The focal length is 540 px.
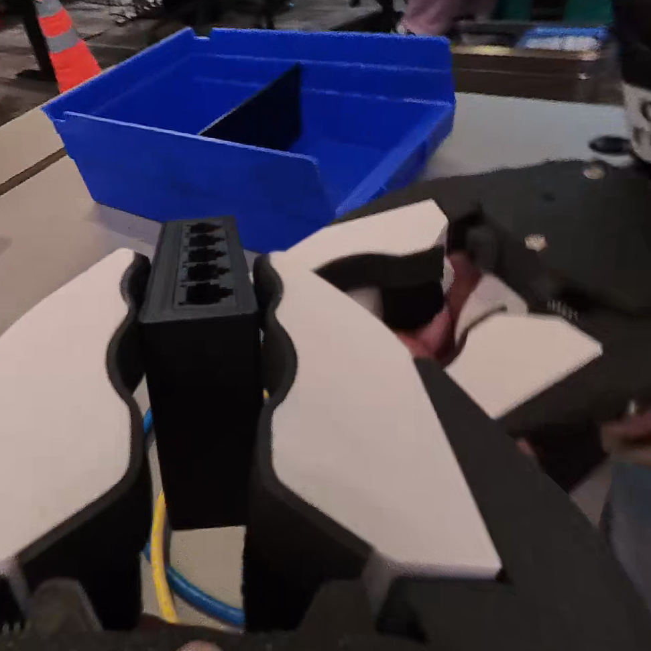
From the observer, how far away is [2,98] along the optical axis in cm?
256.1

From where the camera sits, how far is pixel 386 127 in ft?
1.71

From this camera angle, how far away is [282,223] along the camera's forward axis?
39.1cm

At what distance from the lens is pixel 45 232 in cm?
47.0

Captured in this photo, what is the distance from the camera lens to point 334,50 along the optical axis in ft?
1.64

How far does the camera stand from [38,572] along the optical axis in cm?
5.8

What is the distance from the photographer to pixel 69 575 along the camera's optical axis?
0.06 m

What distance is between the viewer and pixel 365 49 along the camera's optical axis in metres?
0.49

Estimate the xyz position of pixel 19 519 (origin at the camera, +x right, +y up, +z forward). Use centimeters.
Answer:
(-3.8, -2.4, 6.1)

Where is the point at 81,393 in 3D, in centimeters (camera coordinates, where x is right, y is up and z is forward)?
(-3.9, -1.1, 7.9)

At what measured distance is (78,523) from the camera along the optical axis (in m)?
0.06
